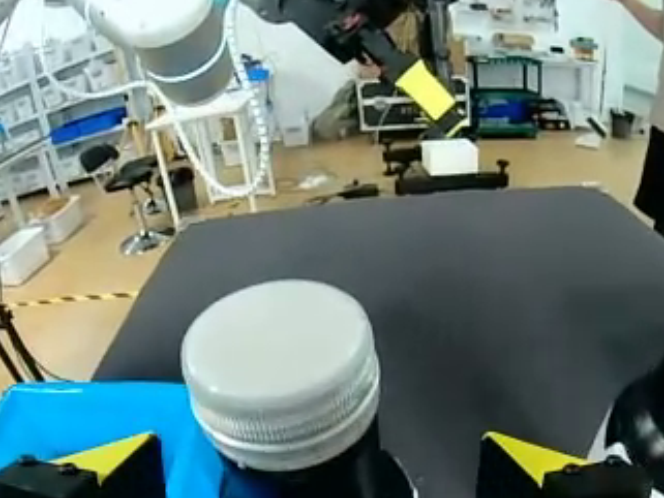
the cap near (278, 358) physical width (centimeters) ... 3.6
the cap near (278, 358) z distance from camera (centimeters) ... 8.0
